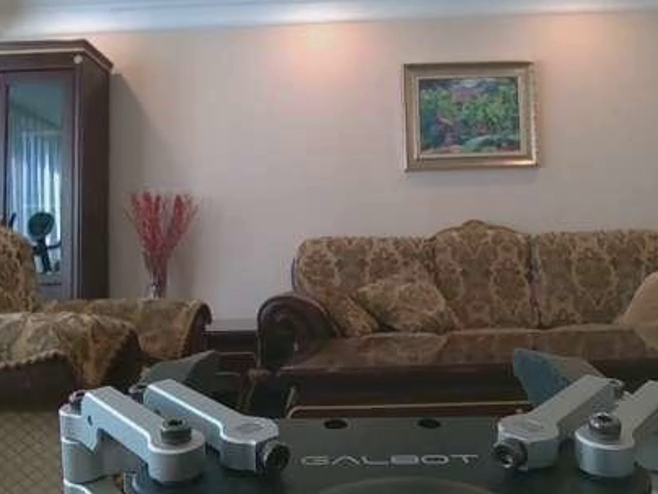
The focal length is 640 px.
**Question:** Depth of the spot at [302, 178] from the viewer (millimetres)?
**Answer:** 3818 mm

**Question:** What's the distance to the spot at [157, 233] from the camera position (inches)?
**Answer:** 144 in

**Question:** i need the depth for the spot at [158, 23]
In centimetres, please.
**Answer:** 390 cm

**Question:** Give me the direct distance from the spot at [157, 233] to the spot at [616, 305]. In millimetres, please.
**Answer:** 2525 mm

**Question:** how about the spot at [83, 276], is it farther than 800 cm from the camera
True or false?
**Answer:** False

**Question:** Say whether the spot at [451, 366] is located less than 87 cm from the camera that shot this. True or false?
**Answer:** False

